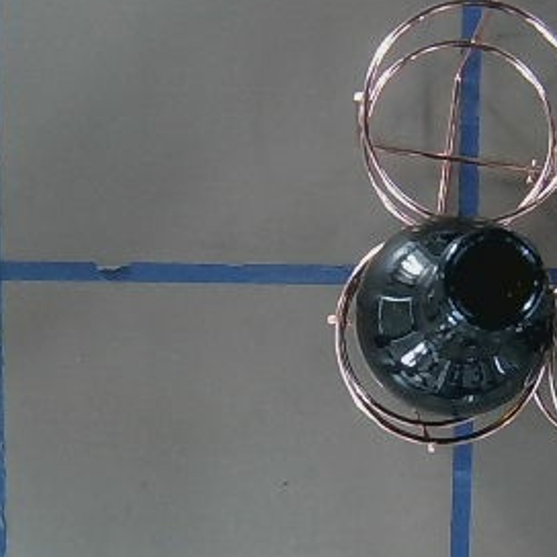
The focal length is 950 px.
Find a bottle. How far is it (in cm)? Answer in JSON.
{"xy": [455, 310], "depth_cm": 23.5}
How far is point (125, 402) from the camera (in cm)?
49.2
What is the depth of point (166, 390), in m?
0.492
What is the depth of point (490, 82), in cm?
47.7
